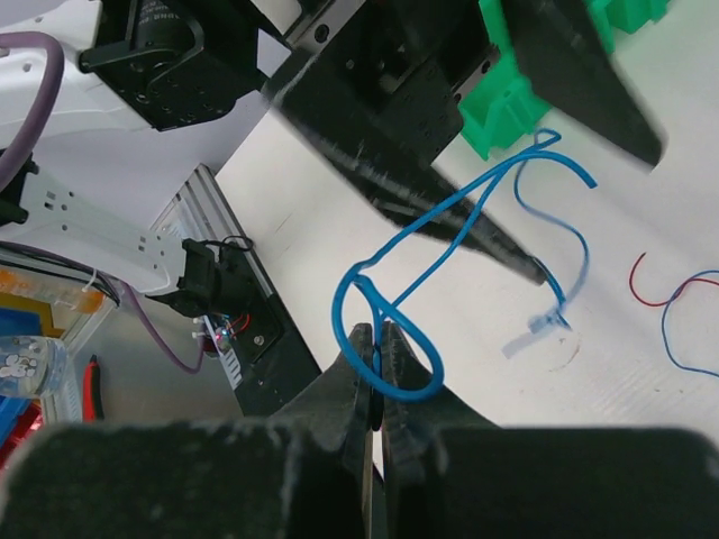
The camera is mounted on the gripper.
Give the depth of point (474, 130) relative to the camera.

19.7 in

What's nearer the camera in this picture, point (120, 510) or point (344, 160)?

point (120, 510)

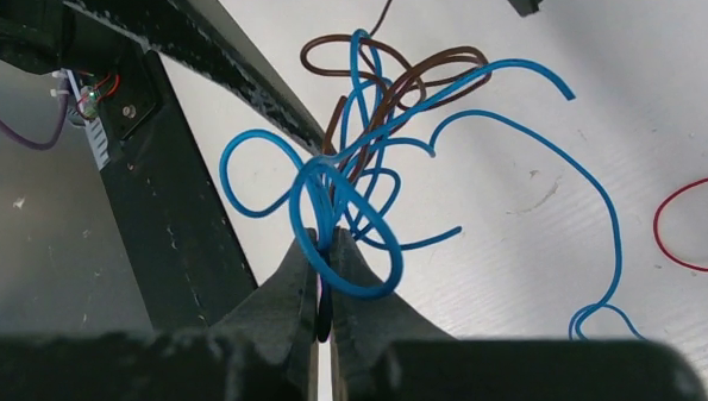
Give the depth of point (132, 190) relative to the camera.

20.1 in

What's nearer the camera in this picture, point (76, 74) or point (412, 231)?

point (412, 231)

